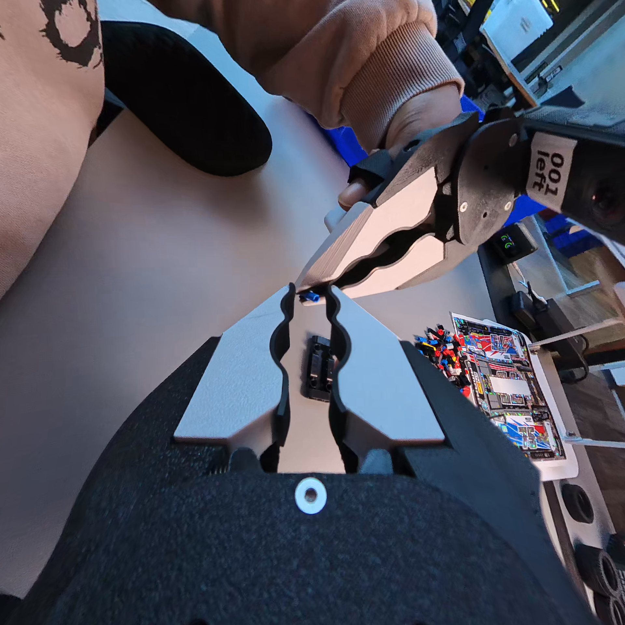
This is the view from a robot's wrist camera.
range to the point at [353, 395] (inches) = 2.9
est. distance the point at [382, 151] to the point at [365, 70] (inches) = 3.3
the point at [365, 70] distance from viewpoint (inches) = 7.6
